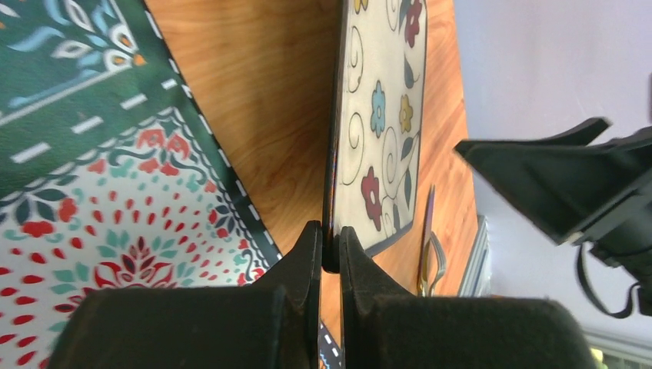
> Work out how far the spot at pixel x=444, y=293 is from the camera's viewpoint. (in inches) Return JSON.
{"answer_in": 17.7}
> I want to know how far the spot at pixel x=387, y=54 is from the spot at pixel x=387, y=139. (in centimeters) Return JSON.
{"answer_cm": 5.4}
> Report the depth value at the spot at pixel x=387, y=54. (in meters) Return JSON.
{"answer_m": 0.214}
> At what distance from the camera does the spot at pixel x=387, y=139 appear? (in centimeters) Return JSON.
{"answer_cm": 22.6}
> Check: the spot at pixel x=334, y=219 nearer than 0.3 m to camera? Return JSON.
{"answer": true}
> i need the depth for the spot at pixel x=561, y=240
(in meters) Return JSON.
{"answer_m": 0.212}
